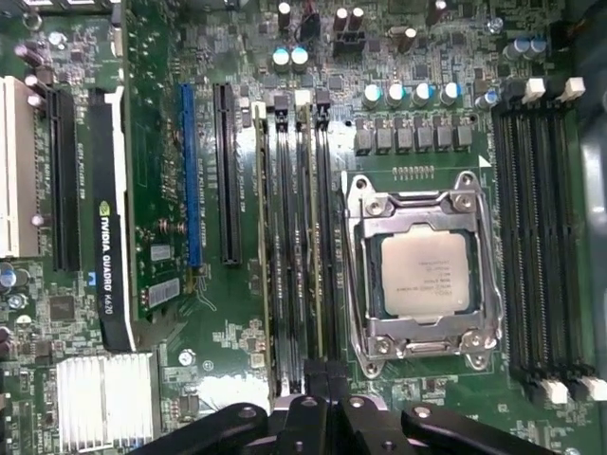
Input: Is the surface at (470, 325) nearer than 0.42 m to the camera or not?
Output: Yes.
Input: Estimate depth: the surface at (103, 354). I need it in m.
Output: 0.187 m.
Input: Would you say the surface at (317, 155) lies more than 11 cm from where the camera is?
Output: Yes.
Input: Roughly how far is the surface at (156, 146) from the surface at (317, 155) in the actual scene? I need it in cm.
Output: 8.0 cm.
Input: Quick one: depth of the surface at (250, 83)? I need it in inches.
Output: 7.6 in.
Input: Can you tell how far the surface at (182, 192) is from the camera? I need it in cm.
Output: 17.3 cm.
